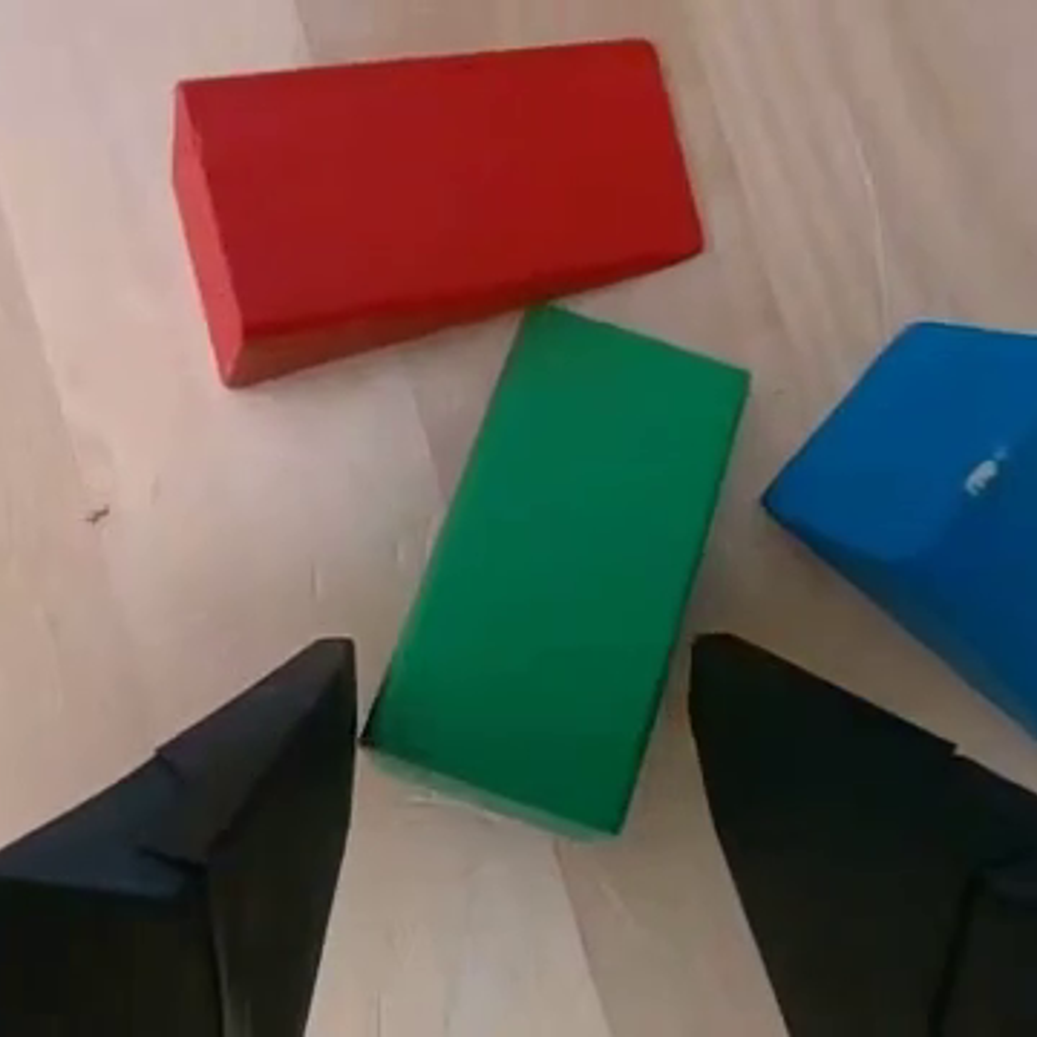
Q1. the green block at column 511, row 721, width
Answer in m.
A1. 0.029 metres

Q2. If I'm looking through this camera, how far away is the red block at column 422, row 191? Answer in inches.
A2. 4.2 inches

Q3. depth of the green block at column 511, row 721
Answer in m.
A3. 0.104 metres

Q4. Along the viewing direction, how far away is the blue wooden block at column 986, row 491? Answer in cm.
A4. 9.4 centimetres

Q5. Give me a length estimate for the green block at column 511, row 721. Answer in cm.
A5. 5.9 centimetres

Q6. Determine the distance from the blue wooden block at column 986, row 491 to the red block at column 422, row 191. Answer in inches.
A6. 2.7 inches

